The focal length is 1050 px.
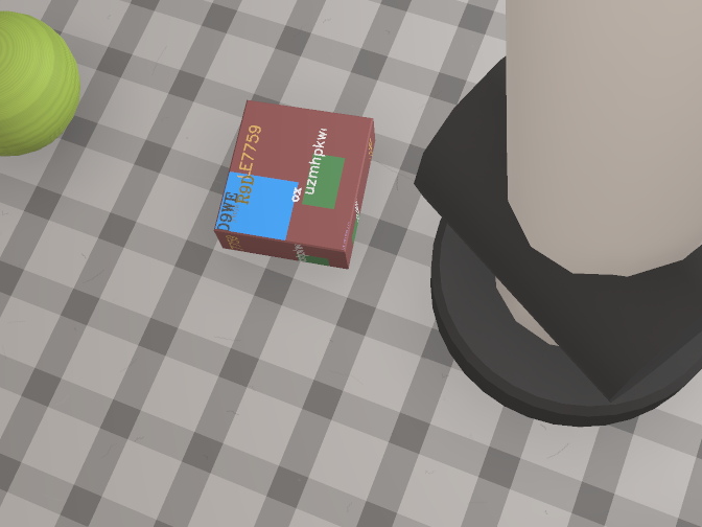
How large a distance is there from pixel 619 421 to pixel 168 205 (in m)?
0.260

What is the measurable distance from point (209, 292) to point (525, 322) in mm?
167

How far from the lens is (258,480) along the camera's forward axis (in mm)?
520

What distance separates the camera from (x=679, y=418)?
519mm

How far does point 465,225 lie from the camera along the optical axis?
0.429 m

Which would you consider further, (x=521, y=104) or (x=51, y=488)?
(x=51, y=488)

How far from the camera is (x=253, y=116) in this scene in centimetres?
55.5

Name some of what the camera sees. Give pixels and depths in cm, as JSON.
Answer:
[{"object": "box", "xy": [296, 184], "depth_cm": 54.0}]

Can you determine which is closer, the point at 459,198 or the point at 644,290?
the point at 644,290

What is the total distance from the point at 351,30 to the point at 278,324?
17.7cm

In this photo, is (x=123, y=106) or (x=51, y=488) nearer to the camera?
(x=51, y=488)

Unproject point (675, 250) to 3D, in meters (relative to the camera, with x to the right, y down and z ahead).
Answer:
(0.109, -0.004, 0.358)

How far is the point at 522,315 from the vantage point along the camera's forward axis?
48.9 centimetres

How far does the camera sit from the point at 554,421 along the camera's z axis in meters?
0.511

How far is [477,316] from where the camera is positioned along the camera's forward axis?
505 millimetres

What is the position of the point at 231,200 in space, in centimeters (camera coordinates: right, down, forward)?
(-6.1, -3.2, 54.0)

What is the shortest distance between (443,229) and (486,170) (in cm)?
11.6

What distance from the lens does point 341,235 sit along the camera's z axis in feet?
1.738
